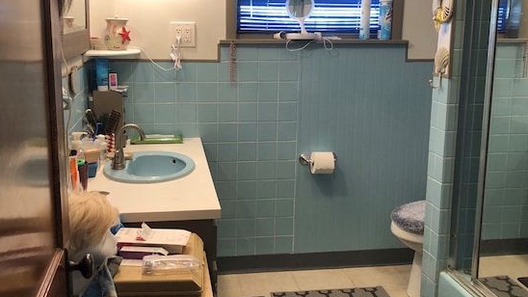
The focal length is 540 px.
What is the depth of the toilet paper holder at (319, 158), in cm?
305.3
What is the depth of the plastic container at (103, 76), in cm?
272.1
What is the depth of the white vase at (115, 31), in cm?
270.3
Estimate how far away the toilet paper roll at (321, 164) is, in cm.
300.2
